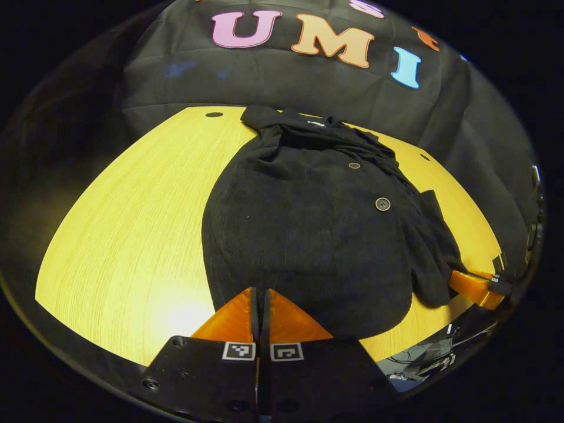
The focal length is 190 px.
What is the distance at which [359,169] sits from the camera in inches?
11.73

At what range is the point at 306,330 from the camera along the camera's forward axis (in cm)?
8.3

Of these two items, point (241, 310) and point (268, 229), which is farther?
point (268, 229)

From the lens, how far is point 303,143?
13.06 inches

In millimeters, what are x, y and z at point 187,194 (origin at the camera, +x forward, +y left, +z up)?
(196, 110, 23)

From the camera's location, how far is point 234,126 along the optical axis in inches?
14.89

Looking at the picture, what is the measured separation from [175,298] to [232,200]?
127 mm

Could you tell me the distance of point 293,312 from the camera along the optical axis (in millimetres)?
101

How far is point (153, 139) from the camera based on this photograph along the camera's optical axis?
285 millimetres

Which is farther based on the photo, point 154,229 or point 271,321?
point 154,229

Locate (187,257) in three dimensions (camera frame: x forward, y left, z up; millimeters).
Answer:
(141, 80, -45)

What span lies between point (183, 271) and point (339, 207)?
18.5 centimetres

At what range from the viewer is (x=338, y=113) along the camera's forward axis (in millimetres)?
701

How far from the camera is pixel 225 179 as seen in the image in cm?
22.0

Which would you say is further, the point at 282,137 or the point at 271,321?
the point at 282,137

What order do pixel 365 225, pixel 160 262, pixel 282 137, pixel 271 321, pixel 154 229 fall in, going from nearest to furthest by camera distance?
1. pixel 271 321
2. pixel 160 262
3. pixel 154 229
4. pixel 365 225
5. pixel 282 137

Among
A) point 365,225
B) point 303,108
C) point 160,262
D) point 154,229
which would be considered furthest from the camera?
point 303,108

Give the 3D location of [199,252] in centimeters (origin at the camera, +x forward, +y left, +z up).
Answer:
(14.8, 7.2, -4.1)

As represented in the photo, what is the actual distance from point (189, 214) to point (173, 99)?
0.821 metres

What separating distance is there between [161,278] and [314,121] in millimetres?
536

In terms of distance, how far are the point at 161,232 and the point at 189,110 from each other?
532 millimetres

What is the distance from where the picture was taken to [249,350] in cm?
5.8

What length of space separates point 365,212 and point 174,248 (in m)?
0.216
